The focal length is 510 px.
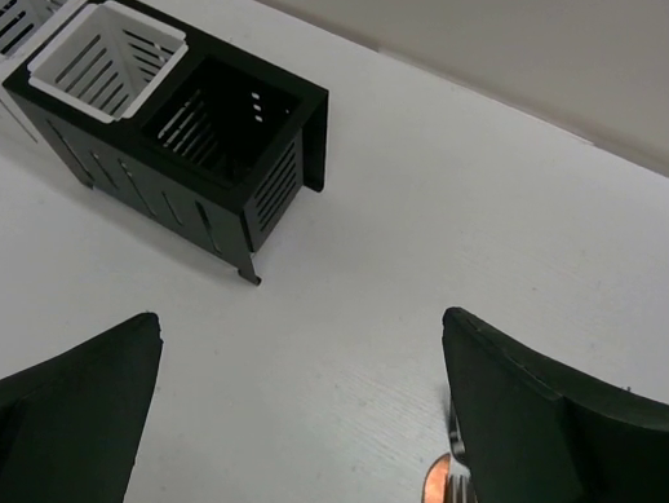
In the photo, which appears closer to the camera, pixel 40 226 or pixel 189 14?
pixel 40 226

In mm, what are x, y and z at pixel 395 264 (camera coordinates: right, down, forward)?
(51, 11, 428)

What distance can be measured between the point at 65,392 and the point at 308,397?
0.305 m

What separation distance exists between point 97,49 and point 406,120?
0.270 metres

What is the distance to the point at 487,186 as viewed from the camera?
46.1cm

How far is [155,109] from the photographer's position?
31.9 centimetres

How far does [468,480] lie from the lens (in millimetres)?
363

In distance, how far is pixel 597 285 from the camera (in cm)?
42.9

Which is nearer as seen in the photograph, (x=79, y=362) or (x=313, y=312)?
(x=79, y=362)

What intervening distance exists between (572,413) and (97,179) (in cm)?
40.1

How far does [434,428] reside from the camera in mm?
379

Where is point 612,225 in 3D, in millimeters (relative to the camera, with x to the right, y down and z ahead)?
(244, -23, 452)

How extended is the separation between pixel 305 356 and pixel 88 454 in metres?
0.299

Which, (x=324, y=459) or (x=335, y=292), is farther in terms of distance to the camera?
(x=335, y=292)

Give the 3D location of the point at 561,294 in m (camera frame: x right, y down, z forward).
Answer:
(0.187, 0.035, 0.425)

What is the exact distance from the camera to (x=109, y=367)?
11.1 centimetres

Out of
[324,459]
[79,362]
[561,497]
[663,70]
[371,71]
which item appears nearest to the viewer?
[561,497]

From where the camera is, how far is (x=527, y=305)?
41.9 centimetres

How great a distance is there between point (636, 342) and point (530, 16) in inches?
10.83

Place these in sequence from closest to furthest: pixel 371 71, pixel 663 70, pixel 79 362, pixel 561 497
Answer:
pixel 561 497 < pixel 79 362 < pixel 663 70 < pixel 371 71

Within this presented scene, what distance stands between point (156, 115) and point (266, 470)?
255 mm

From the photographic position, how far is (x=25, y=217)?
42.9 cm

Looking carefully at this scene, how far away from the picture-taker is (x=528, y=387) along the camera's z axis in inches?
3.49
